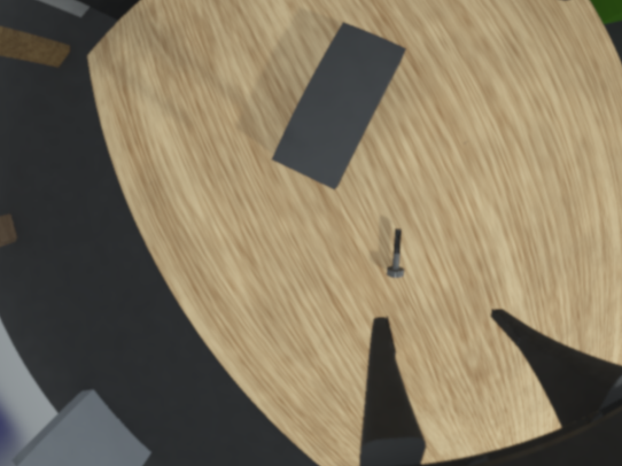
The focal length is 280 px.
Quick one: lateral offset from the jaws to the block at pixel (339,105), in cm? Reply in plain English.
That's 5.2 centimeters to the left.

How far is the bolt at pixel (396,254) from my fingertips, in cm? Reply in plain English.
That's about 9.7 centimeters.

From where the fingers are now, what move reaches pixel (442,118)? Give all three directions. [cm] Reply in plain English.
Roughly 2.9 centimeters to the right, 11.1 centimeters up and 10.3 centimeters forward.

